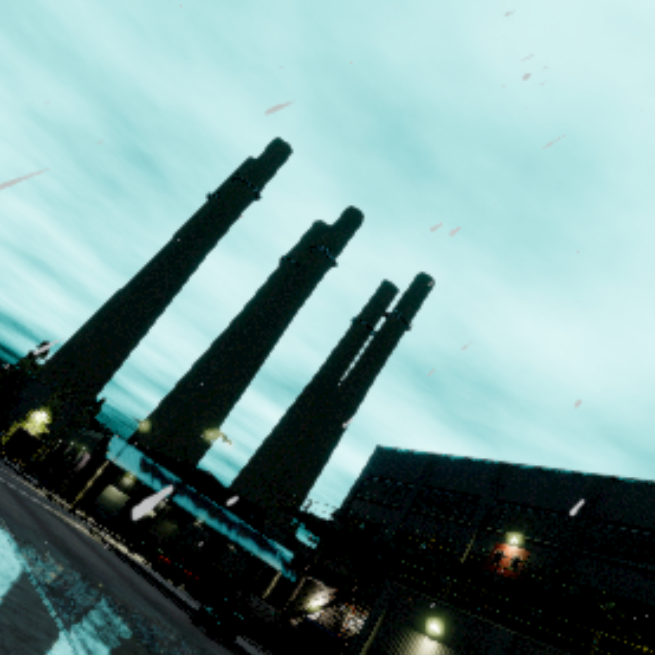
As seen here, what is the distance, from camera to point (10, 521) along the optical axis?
31.3 meters

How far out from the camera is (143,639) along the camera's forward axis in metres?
20.9

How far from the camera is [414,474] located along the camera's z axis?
179 ft

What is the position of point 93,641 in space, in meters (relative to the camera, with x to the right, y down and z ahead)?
(-3.94, 5.64, 16.27)

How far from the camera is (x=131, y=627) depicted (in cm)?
2179

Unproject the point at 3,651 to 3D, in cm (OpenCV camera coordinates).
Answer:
(-331, 345, 992)

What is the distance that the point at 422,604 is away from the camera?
104 feet

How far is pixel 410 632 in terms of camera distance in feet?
103

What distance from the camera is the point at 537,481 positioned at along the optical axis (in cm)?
4314

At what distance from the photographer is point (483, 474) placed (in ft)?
157

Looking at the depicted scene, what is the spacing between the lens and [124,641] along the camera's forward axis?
18.6 metres
